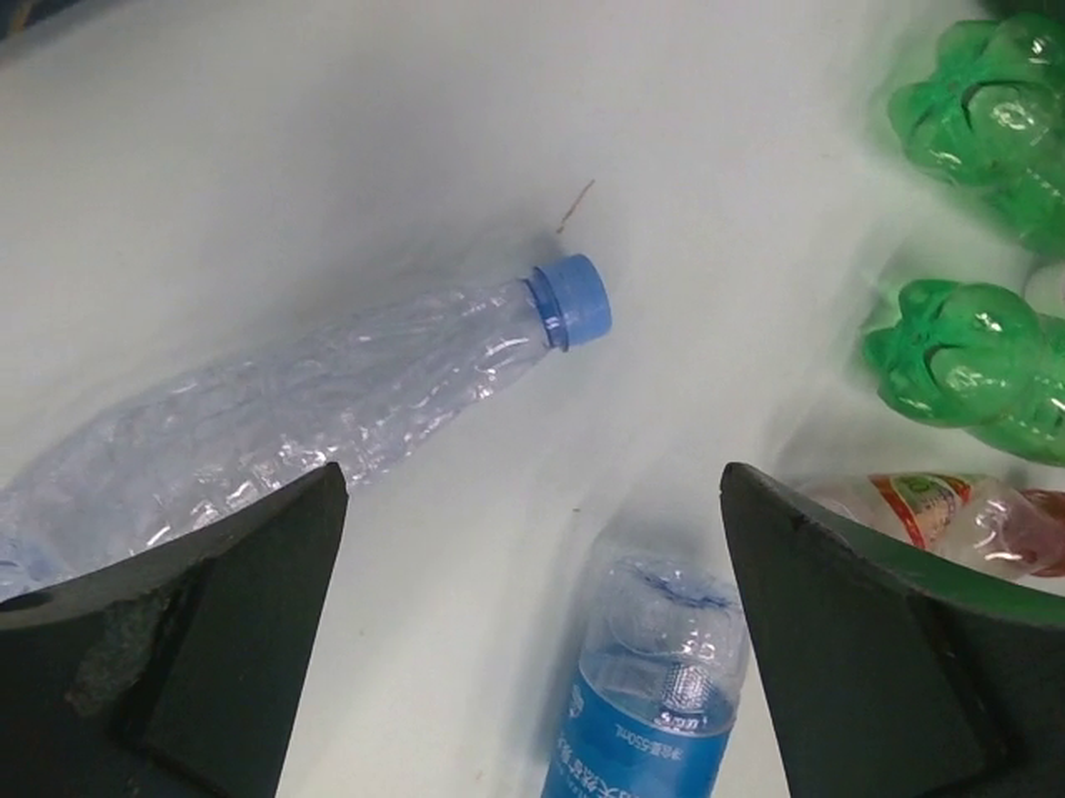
**Scanning upward from the bottom edge of the image, which of the blue-labelled bottle @ 649,719 or the blue cap @ 568,286 do you hit first?**
the blue-labelled bottle

**After turning the picture upside down, would the blue cap @ 568,286 end up nearer the bottom edge than the blue-labelled bottle @ 649,719?**
yes

